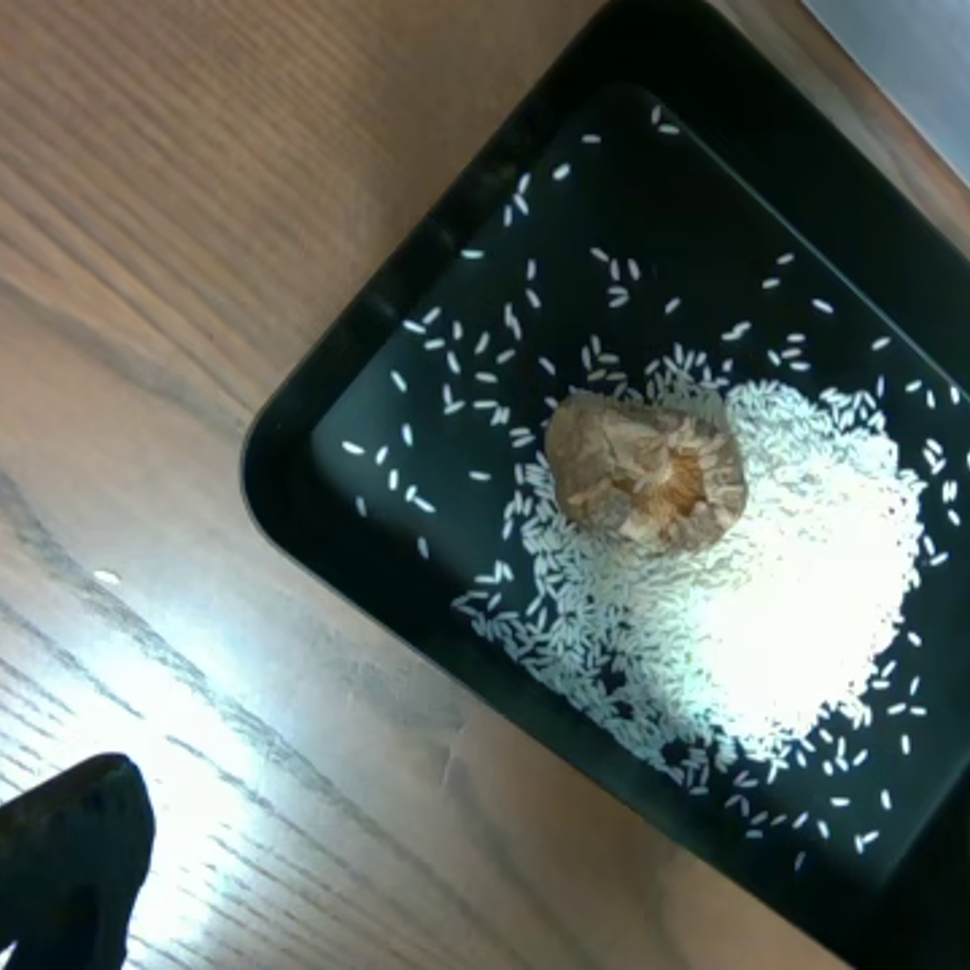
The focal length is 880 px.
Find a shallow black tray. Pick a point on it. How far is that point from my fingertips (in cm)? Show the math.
Where the fingertips would meet: at (555, 796), depth ≈ 9.5 cm
Shallow black tray: at (728, 189), depth ≈ 28.1 cm
Forward = object depth − fingertip depth = 28.1 − 9.5 = 18.6 cm
Right of the fingertips ≈ 5.4 cm
Down from the fingertips ≈ -12.9 cm
Straight-line distance = √(forward² + right² + down²) = √(18.6² + 5.4² + (-12.9)²) = 23.3 cm
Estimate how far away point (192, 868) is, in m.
0.256
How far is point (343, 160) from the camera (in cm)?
25.8
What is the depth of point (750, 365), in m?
0.285
